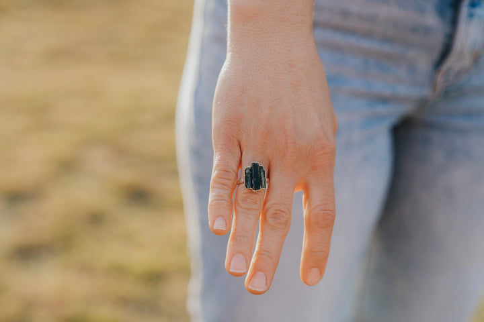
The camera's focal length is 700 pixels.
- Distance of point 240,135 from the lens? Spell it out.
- forty-nine centimetres
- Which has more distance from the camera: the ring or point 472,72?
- point 472,72
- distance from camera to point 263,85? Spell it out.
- fifty centimetres
